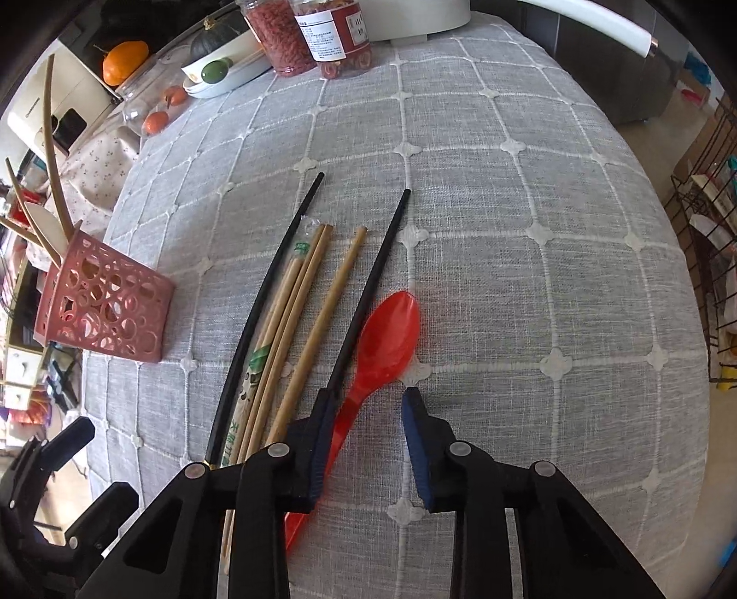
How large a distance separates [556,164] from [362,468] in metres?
0.214

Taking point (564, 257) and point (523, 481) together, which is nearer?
point (523, 481)

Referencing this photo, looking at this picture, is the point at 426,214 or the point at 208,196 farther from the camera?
the point at 208,196

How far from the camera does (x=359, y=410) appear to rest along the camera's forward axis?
5.16 inches

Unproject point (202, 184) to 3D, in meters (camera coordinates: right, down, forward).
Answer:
(-0.153, -0.128, 0.203)

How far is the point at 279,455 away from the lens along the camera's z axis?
0.245 feet

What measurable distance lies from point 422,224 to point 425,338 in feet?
0.206

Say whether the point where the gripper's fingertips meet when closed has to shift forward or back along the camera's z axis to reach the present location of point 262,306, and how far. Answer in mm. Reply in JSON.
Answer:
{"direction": "forward", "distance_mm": 26}

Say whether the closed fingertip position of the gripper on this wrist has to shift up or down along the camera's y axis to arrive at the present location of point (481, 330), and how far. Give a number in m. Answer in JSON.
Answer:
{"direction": "up", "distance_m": 0.034}

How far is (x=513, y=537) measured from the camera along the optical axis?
96 mm

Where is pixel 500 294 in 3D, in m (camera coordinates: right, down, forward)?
(0.063, -0.014, 0.128)

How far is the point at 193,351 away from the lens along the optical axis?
0.164 m

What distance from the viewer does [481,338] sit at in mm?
126

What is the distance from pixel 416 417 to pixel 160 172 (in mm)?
370

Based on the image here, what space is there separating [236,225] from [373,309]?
122 mm

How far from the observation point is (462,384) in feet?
0.405

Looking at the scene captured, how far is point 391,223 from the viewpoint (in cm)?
14.9

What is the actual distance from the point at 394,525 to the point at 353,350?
0.299 feet

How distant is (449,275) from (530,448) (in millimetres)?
94

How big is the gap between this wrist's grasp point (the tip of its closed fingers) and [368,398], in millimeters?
4

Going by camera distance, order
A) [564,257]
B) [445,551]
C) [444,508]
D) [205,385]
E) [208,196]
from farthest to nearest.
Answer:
[208,196], [205,385], [564,257], [445,551], [444,508]

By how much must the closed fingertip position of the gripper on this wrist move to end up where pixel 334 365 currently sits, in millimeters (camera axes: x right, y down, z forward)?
(-19, -16, 10)

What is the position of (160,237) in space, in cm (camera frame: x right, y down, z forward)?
(-19.5, -8.1, 20.2)

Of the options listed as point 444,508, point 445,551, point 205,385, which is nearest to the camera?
point 444,508

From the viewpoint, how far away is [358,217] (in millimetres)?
157

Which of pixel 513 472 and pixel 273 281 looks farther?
pixel 273 281

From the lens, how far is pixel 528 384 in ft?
0.379
